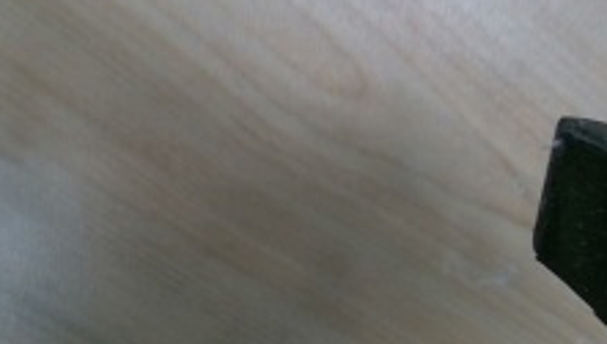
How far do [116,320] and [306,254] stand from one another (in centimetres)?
3.8

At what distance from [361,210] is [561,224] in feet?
0.12

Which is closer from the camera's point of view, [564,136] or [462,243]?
[564,136]

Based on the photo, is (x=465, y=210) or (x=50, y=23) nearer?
(x=50, y=23)

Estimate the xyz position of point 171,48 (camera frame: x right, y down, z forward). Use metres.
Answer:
(-0.023, -0.021, 0.100)

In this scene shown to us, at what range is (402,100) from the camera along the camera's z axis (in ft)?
0.36

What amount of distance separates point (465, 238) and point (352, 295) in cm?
2.4

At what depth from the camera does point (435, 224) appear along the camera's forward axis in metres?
0.12

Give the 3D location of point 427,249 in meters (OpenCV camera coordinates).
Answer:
(0.023, 0.014, 0.120)

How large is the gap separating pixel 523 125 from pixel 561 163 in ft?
0.10

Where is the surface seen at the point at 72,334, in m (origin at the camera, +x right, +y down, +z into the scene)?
(-0.044, 0.031, 0.112)

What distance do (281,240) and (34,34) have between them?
0.06m

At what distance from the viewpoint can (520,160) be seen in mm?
119

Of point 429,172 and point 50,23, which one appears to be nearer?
point 50,23

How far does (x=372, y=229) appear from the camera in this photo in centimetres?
11.7

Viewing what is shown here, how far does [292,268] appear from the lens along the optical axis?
11.6cm

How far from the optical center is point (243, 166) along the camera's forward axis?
109 millimetres

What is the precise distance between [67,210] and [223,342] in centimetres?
4.0

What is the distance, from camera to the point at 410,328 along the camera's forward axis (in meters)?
0.12

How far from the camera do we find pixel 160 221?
0.357 feet

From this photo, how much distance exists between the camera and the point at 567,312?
0.13 m
